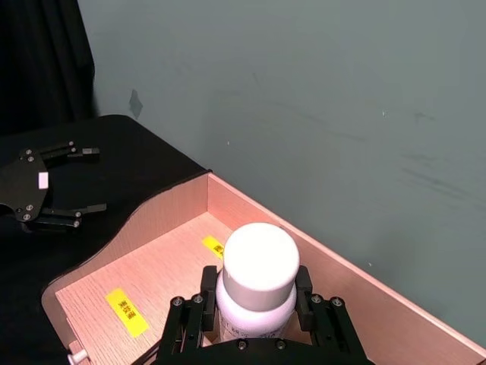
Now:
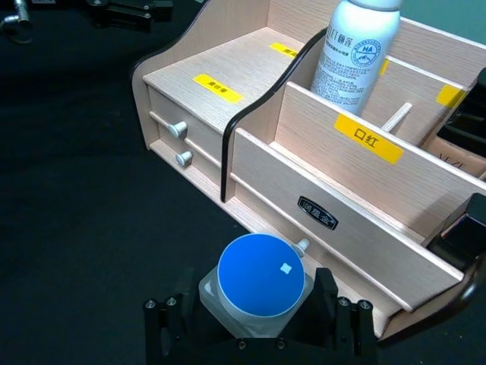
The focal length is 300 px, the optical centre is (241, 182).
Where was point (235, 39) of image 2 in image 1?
[169, 233]
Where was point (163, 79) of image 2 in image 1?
[74, 297]
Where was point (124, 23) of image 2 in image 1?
[54, 229]
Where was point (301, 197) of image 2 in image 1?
out of view
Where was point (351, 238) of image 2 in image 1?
out of view
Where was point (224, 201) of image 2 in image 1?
out of view
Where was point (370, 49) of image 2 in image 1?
hidden
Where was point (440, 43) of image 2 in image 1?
[351, 278]
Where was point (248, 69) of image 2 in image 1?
[168, 279]
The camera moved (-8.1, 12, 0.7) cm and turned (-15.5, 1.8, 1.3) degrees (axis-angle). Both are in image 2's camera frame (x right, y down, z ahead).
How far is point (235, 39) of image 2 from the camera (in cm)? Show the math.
Same point in image 1: (169, 233)
Lens distortion: small
Without the rotation = (169, 233) rotated by (15.5, -1.8, -1.3) degrees = (160, 153)
Shift in y = 153 - 39 = 114 px
Pixels from centre = 153 - 182 = -29 px
Depth = (focal length × move down - pixels from centre × move ahead) / shift = (300 × 12 - (-29) × 0.7) / 114 = (3600 - (-20.3)) / 114 = 3620.3 / 114 = 31.8 cm
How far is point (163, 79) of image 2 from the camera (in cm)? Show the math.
Same point in image 1: (74, 297)
Lens distortion: small
Without the rotation = (74, 297) rotated by (15.5, -1.8, -1.3) degrees = (74, 216)
Shift in y = 216 - 79 = 137 px
Pixels from centre = 216 - 182 = 34 px
Depth = (focal length × move down - pixels from centre × move ahead) / shift = (300 × 12 - 34 × 0.7) / 137 = (3600 - 23.8) / 137 = 3576.2 / 137 = 26.1 cm
